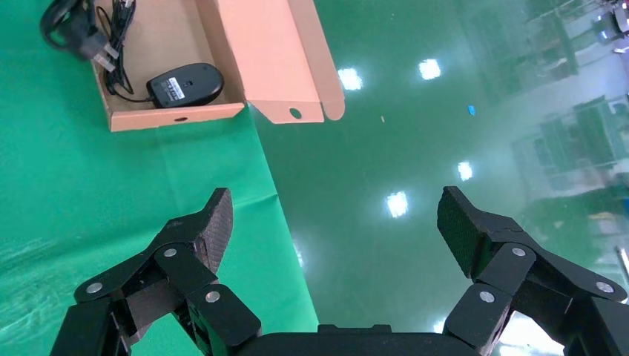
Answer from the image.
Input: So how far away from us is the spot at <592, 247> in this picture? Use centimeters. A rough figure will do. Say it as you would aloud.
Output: one hundred nineteen centimetres
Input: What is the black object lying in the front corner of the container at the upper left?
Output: It's a black computer mouse with a white label on its underside.
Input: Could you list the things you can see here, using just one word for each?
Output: Mouse, cable, box, cloth, floor, gripper
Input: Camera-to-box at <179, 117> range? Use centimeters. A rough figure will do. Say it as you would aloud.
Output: forty-four centimetres
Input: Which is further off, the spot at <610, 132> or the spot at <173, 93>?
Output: the spot at <610, 132>
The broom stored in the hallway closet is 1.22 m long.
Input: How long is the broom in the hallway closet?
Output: 1.22 m
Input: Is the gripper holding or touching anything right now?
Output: No, nothing.
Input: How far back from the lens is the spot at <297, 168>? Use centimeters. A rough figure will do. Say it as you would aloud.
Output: fifty-six centimetres
